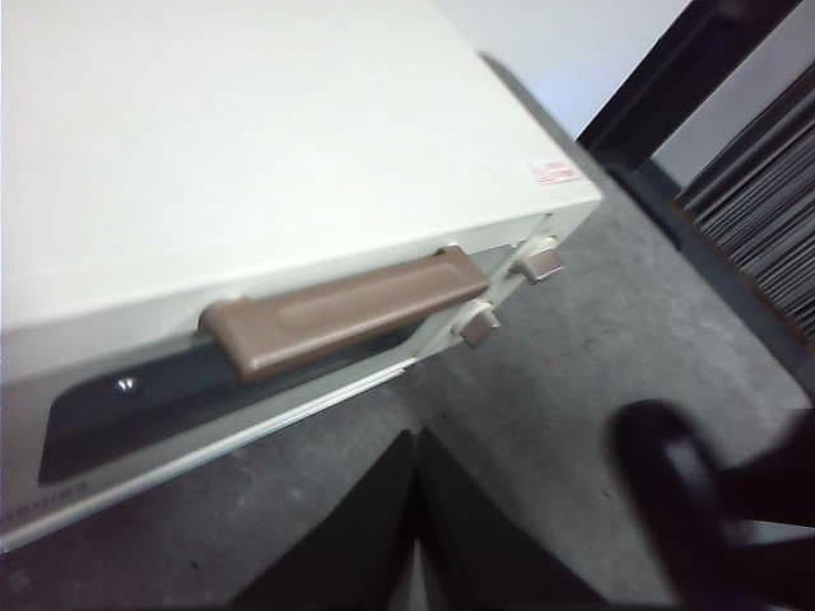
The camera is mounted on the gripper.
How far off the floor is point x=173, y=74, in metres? Approximately 0.208 metres.
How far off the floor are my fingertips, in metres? Approximately 0.254 metres.
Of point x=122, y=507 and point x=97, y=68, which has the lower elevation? Point x=122, y=507.
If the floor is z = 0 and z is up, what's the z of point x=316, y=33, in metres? Approximately 0.208 metres.
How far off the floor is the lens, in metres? Approximately 0.350 metres.
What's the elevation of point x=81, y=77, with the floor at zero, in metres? Approximately 0.207 metres.
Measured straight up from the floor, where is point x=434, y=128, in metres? Approximately 0.209 metres.
